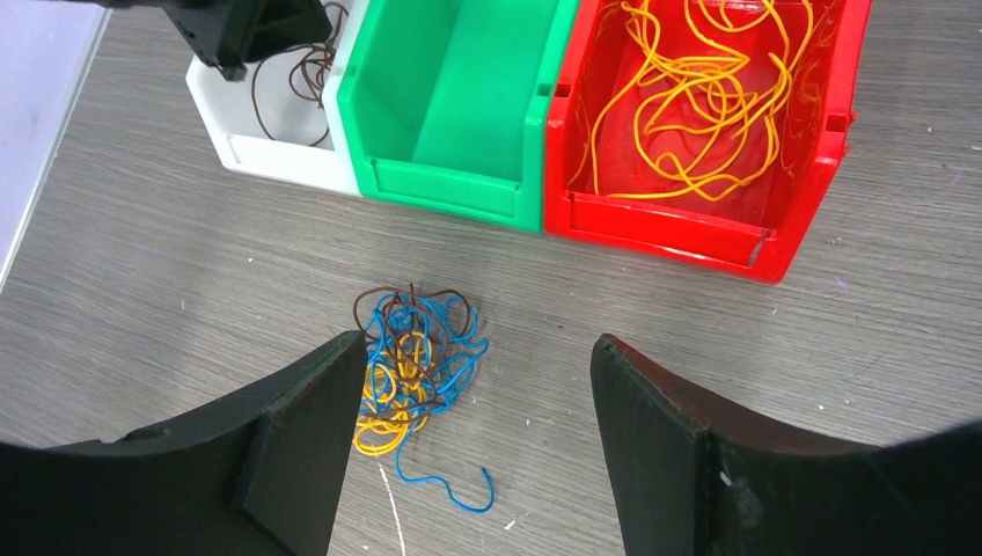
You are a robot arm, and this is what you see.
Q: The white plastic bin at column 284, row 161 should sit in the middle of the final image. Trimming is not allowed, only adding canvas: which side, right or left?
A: left
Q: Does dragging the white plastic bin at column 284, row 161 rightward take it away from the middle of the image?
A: no
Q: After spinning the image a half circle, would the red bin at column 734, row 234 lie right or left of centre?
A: left
